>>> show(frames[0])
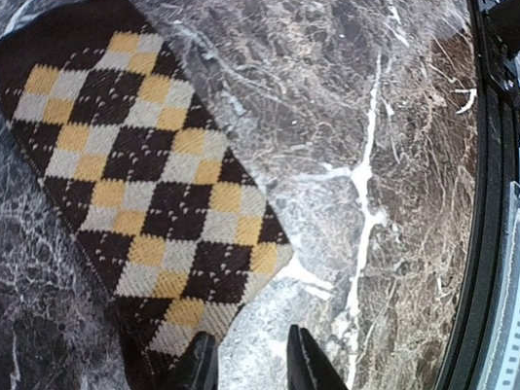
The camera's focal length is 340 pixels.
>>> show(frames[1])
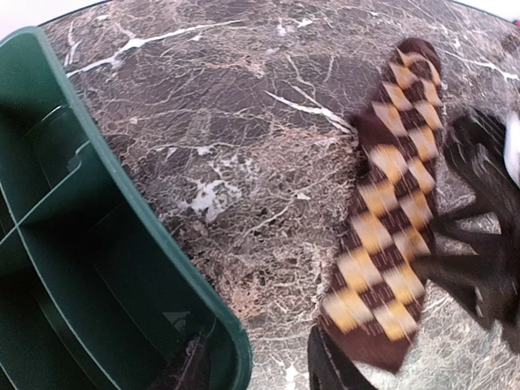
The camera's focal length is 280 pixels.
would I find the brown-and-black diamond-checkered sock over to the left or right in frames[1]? Right.
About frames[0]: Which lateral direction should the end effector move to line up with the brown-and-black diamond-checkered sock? Left.
